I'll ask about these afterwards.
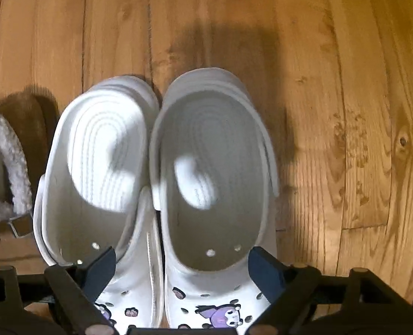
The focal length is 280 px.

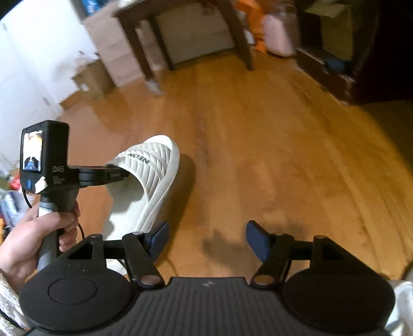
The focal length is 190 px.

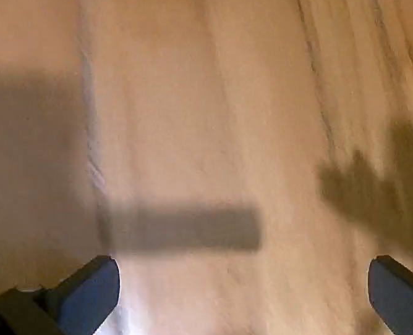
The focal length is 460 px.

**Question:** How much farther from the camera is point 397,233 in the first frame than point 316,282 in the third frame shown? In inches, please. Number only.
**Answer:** 1.7

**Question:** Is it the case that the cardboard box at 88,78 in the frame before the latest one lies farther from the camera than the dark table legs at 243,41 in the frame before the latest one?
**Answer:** yes

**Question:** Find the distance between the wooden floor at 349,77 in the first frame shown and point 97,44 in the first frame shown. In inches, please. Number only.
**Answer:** 10.7

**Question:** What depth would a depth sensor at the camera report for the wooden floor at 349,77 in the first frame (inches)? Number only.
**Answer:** 10.5

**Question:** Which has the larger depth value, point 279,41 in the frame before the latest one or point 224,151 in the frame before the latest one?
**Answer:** point 279,41 in the frame before the latest one

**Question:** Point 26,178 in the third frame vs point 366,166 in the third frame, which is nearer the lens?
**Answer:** point 26,178 in the third frame

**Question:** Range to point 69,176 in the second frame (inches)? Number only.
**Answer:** 7.7

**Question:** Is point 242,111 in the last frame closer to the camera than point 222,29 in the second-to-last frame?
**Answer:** yes

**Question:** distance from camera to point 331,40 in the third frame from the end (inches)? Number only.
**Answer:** 10.4

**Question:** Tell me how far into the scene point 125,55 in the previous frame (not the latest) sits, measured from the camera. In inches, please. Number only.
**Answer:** 39.1

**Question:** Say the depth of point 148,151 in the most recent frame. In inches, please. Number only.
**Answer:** 8.5

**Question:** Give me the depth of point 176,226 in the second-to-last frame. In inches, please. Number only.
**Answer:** 14.2

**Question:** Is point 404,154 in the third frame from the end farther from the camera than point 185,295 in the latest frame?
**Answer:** yes

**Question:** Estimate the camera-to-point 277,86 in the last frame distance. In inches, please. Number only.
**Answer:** 10.0

